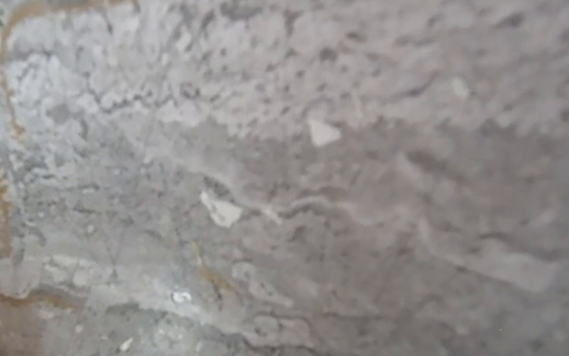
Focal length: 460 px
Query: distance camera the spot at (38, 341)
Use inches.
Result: 3.4 in.
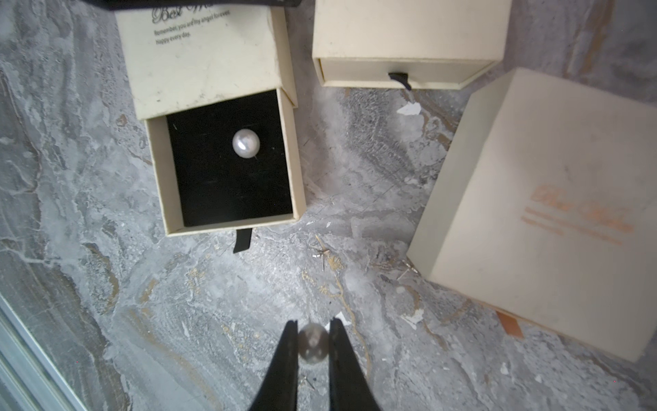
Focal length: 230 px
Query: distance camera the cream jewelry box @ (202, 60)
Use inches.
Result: 4.3 in.
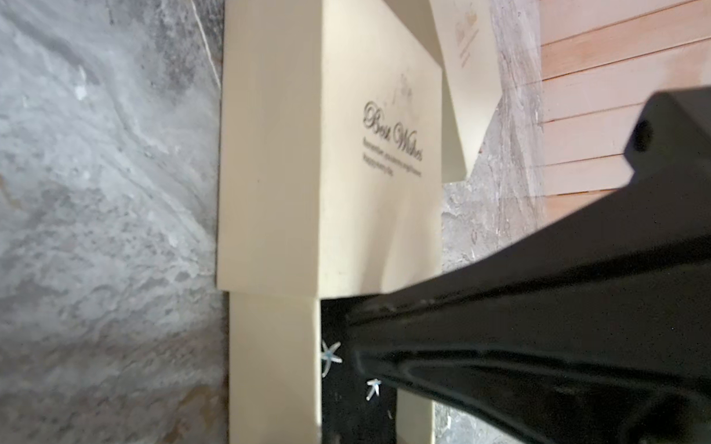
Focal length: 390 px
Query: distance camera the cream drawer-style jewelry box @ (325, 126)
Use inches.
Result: 3.4 in.
